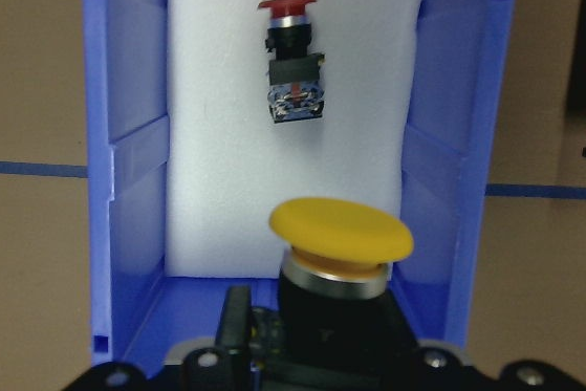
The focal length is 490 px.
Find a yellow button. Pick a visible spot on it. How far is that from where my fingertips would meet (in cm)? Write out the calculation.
Where the fingertips would meet: at (316, 315), depth ≈ 16.0 cm
Yellow button: at (334, 229), depth ≈ 14.1 cm
Forward = object depth − fingertip depth = 14.1 − 16.0 = -1.9 cm
Right of the fingertips ≈ 0.4 cm
Down from the fingertips ≈ -3.2 cm
Total distance = √(forward² + right² + down²) = √((-1.9)² + 0.4² + (-3.2)²) = 3.7 cm
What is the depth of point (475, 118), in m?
0.24
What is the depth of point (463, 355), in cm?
11.6
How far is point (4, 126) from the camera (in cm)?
37.8
